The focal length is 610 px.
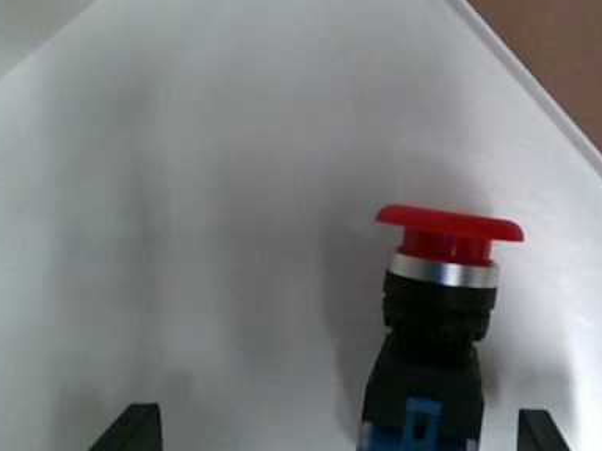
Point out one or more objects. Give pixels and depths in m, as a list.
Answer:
- button [433,365]: 0.177 m

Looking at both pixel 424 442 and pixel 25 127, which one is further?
pixel 25 127

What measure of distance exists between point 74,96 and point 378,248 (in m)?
0.120

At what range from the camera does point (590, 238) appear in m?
0.195

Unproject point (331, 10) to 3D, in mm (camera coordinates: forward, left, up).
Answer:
(209, -11, 75)

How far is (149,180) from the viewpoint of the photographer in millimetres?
219

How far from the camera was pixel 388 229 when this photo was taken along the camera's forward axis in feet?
0.672

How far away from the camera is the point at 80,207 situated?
0.732 feet

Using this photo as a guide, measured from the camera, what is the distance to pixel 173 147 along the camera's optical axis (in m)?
0.218

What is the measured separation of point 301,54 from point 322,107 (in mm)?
20

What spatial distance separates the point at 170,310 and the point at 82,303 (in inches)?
1.22

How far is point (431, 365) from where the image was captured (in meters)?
0.177

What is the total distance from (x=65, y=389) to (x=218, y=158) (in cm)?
9.5

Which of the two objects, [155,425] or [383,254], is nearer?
[155,425]

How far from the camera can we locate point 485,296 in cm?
17.8

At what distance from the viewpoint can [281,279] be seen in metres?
0.210

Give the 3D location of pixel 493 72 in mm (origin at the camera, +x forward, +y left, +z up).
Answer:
(201, -66, 53)

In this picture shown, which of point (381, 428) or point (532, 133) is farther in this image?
point (532, 133)
